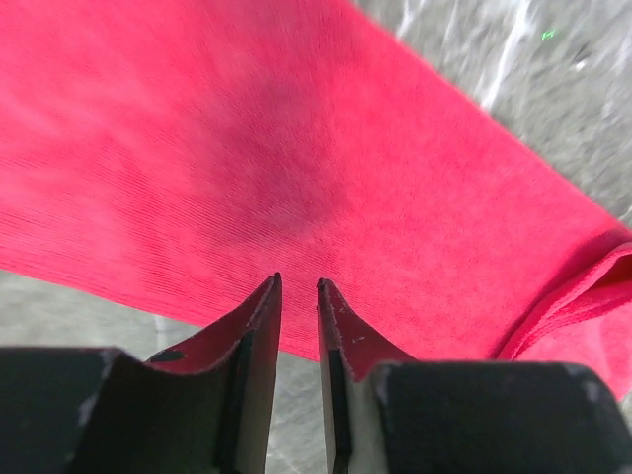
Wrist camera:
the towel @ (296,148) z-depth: 16.6 cm
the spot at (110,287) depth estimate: 17.1 cm
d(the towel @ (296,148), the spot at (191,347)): 10.7 cm
